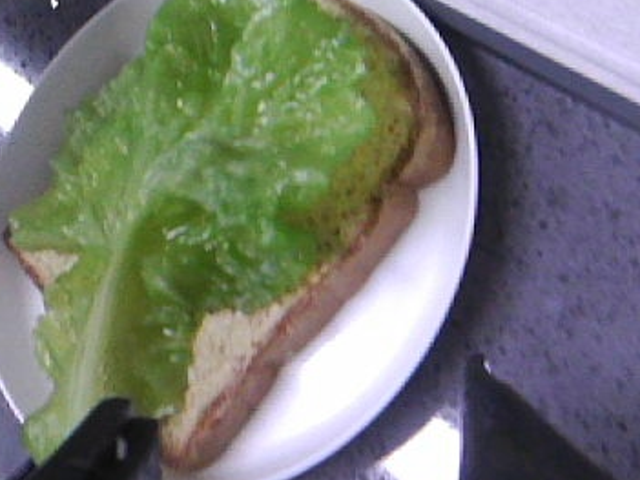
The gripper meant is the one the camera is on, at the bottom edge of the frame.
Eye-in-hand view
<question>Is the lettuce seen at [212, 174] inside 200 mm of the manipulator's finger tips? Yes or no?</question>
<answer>yes</answer>
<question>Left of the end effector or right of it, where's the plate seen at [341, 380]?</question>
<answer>I'd say right.</answer>
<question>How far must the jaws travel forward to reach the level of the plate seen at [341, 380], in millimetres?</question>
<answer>That'd be 130 mm.</answer>
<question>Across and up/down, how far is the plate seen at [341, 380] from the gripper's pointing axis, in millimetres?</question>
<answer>Shift 12 mm to the right and 67 mm down.</answer>
